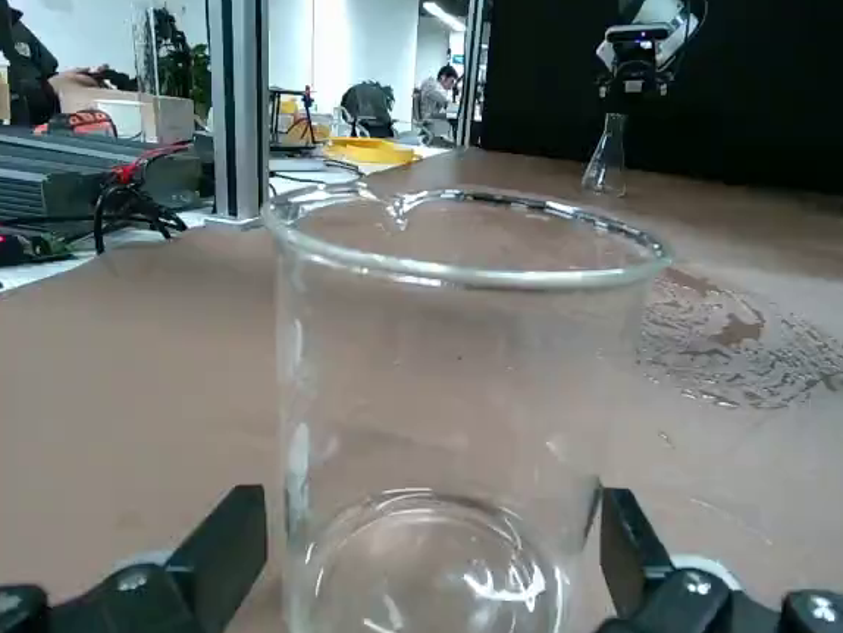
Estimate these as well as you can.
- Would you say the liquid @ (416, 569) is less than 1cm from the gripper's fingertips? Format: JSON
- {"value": false}
